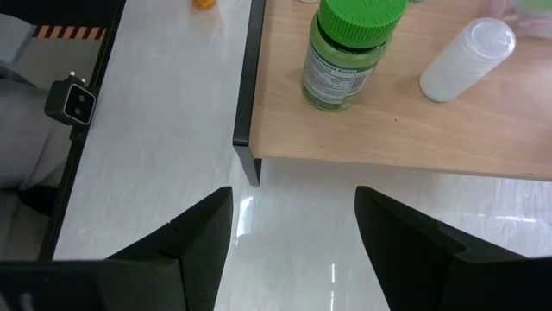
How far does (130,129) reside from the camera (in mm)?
382

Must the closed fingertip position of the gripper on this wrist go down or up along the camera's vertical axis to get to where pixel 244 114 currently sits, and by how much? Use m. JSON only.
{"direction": "up", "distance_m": 0.045}

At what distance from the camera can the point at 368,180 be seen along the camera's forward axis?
1.179 feet

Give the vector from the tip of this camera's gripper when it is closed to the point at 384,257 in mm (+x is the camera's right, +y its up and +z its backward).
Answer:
(23, -13, 25)

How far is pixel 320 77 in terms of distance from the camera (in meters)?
0.184

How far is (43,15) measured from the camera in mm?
1506

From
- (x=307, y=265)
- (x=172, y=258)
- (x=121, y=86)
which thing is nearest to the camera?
(x=172, y=258)

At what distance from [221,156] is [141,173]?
0.348 feet

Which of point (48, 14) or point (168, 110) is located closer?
point (168, 110)

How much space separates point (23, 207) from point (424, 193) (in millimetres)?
770

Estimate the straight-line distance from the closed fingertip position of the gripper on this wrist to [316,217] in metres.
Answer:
0.250

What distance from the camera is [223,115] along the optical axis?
38.6 cm

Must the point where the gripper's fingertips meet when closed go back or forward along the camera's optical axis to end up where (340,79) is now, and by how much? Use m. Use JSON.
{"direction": "forward", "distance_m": 0.067}

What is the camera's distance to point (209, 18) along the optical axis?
42.8 centimetres

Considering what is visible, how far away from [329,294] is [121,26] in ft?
1.566

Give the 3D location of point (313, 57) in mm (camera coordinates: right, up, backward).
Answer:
(24, 60, -175)

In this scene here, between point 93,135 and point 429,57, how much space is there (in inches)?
16.11

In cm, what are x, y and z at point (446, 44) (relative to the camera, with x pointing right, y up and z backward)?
(15.0, 9.5, -24.1)

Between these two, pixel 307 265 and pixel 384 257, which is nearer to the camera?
pixel 384 257

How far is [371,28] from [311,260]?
27.4 cm

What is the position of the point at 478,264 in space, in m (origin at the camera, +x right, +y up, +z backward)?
(0.038, -0.021, -0.051)

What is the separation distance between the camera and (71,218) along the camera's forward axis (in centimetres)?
35.1

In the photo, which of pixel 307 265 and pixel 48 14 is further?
pixel 48 14

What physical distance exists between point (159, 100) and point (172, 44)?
0.302 ft

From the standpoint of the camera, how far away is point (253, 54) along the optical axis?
0.665ft

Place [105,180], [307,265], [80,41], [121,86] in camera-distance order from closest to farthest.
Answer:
[307,265] < [105,180] < [121,86] < [80,41]

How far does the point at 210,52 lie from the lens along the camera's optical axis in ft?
1.352
